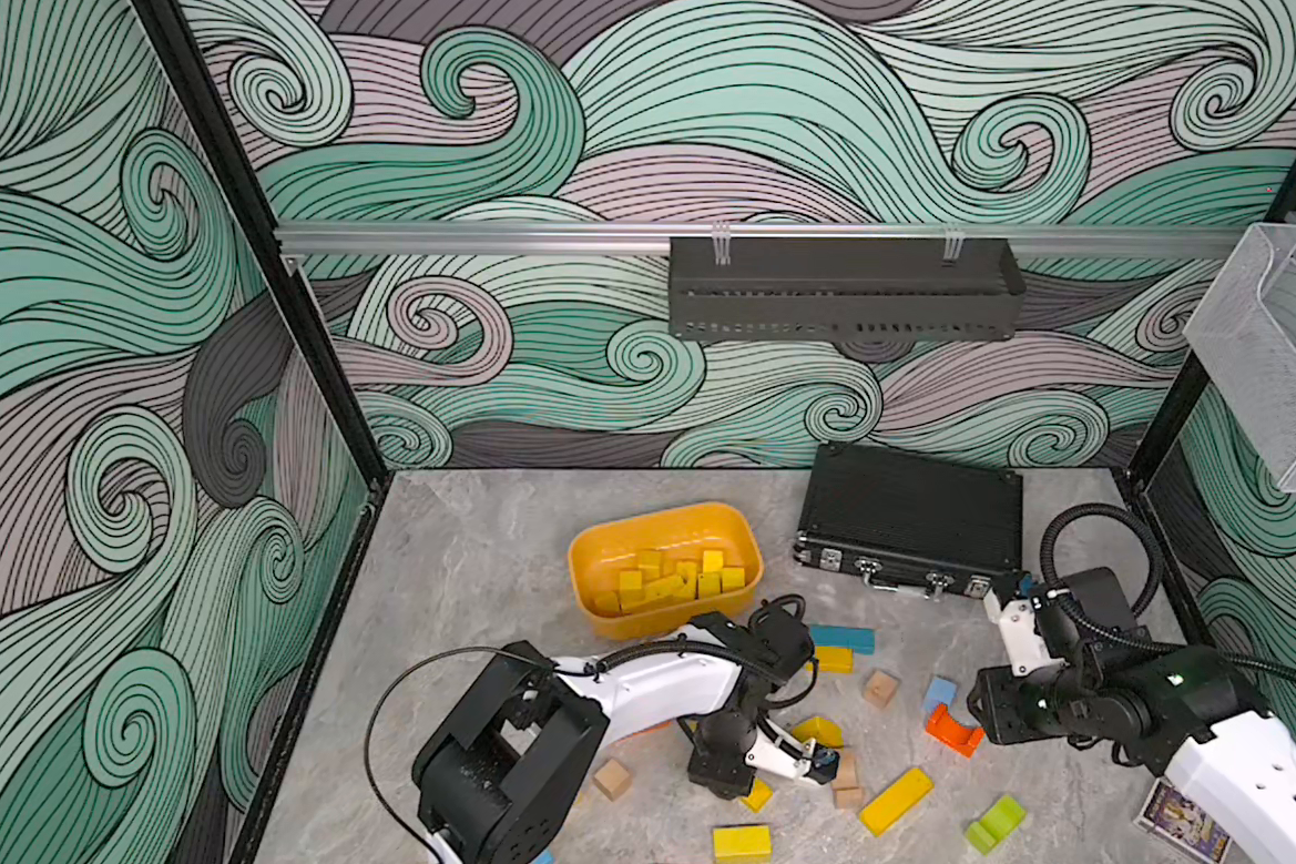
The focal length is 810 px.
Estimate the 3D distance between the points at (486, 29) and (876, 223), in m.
0.470
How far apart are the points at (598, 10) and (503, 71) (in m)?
0.117
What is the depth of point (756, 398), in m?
1.185
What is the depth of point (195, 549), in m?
0.860
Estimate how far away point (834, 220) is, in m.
0.970
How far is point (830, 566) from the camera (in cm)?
109.5
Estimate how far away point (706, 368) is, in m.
1.149
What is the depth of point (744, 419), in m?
1.211
